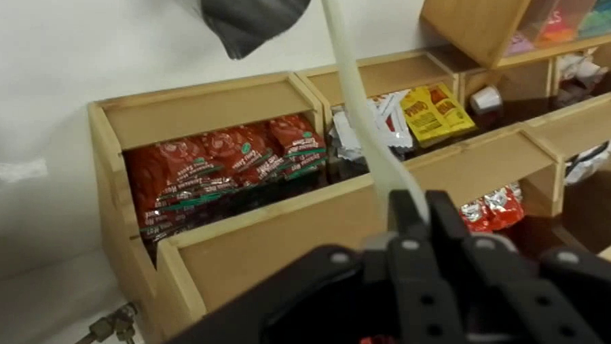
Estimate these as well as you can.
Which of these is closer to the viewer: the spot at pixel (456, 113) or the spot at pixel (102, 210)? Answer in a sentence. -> Comparing how far the spot at pixel (456, 113) and the spot at pixel (102, 210) are from the camera, the nearer is the spot at pixel (102, 210).
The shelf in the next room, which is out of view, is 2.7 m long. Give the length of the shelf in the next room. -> 2.7 m
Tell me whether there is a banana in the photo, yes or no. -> No, there isn't.
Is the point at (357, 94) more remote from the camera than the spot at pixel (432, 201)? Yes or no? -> yes
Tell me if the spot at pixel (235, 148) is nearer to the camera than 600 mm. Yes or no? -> yes
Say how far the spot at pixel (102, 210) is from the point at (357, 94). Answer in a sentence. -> Taking depth into account, the spot at pixel (102, 210) and the point at (357, 94) are 289 mm apart.
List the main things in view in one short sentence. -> Wooden compartments hold red, yellow and white packets, with a black gripper and a long pale object in front.
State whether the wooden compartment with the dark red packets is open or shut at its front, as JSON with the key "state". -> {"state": "open"}
